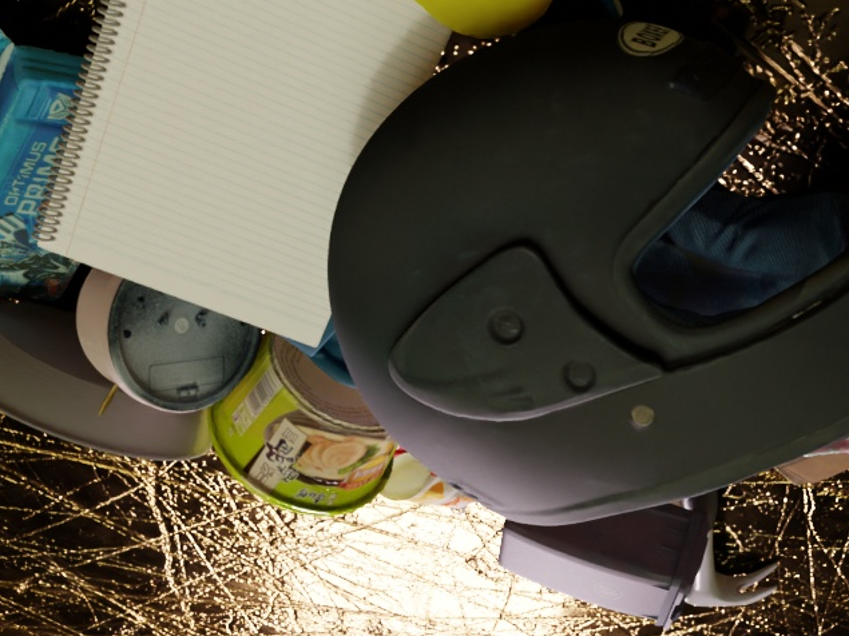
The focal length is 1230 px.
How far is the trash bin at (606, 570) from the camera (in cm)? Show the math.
Edges: (498, 562), (708, 536)
Actual span ~ 17.5 cm
Span in pixels = sqrt((708 - 498)**2 + (562 - 536)**2) = 212 px
Depth = focal length * actual span / span in pixels = 1230 * 17.5 / 212 = 101.5 cm
